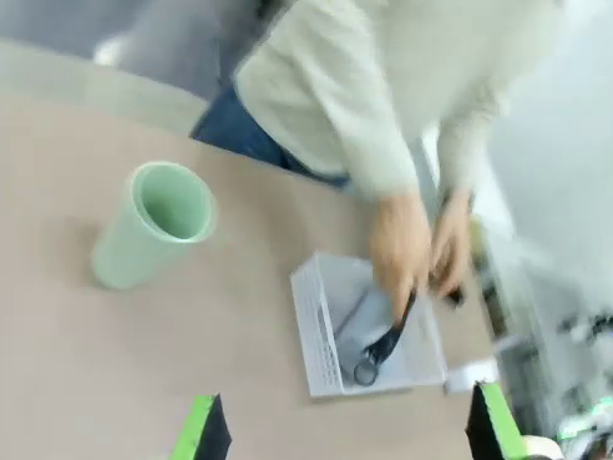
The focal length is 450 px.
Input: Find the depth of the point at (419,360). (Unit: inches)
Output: 28.8 inches.
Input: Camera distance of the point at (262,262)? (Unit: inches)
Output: 26.9 inches.
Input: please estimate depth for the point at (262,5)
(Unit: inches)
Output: 115.3 inches.
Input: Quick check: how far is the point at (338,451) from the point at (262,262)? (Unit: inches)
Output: 12.3 inches.
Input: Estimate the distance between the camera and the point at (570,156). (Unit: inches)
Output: 108.4 inches.
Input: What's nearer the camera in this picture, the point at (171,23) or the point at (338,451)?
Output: The point at (338,451).
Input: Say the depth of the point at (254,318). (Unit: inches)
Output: 24.6 inches.
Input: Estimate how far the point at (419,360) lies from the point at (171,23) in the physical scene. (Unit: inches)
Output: 92.3 inches.
